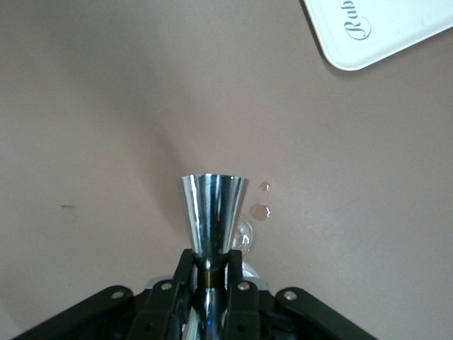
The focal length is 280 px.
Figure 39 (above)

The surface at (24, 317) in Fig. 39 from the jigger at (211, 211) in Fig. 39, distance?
0.445 m
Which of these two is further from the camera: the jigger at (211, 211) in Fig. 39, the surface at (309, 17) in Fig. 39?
the surface at (309, 17) in Fig. 39
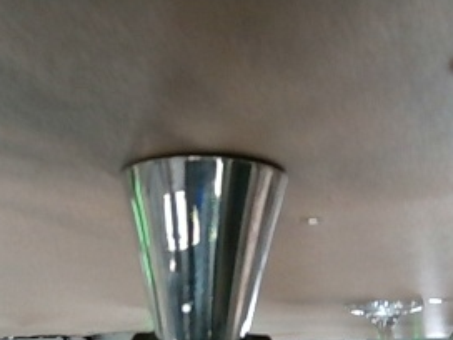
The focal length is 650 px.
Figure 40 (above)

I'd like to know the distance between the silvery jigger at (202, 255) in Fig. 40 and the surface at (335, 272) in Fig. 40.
0.211 m
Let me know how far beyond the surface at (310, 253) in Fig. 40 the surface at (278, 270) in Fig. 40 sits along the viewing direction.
0.051 m
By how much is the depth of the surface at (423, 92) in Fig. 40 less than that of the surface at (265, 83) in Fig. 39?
0.223 m
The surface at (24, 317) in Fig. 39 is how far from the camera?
0.407 m
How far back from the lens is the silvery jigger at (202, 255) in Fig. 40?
0.143 m
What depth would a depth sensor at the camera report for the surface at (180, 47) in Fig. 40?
0.094 m
